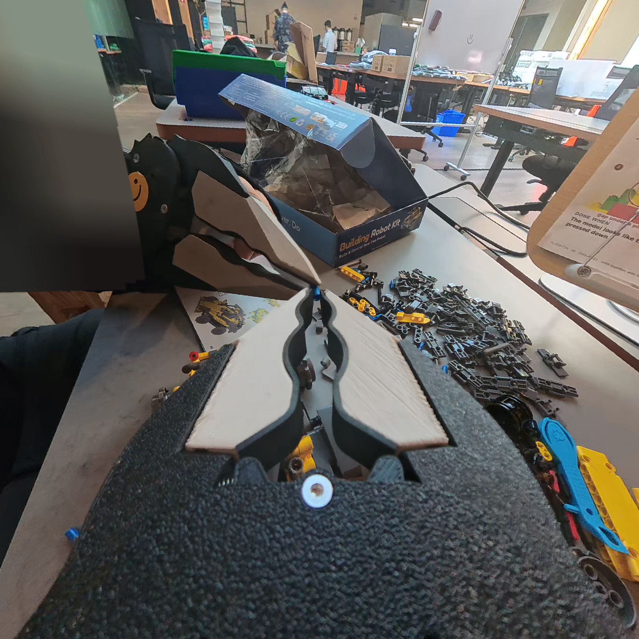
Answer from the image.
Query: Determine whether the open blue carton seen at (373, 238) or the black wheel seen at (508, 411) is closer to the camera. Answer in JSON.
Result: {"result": "black wheel"}
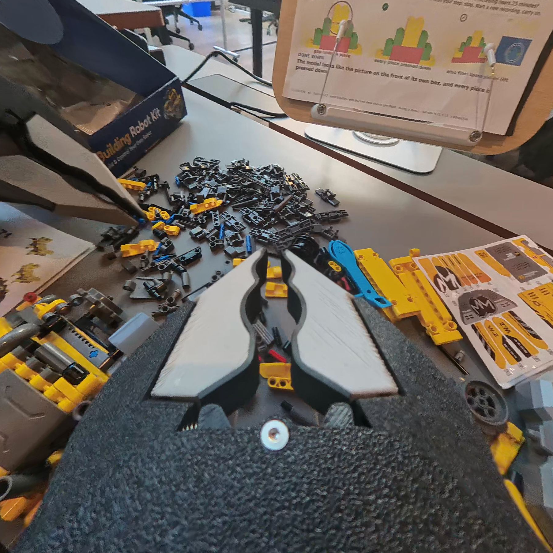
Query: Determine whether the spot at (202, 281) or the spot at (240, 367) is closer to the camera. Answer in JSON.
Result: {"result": "spot at (240, 367)"}
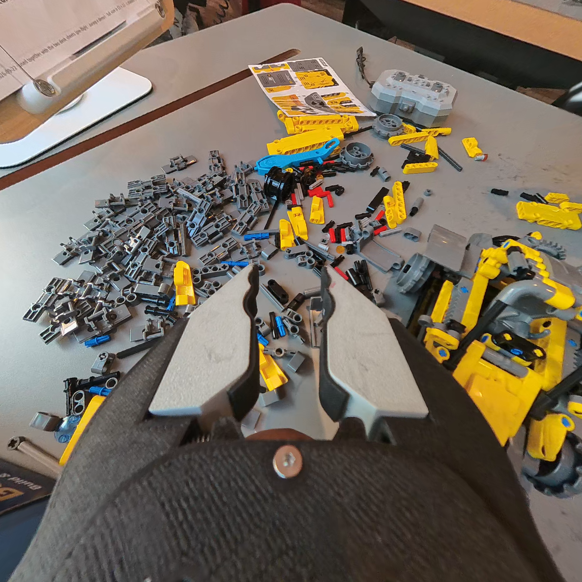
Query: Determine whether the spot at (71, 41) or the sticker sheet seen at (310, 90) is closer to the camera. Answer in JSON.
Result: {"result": "spot at (71, 41)"}
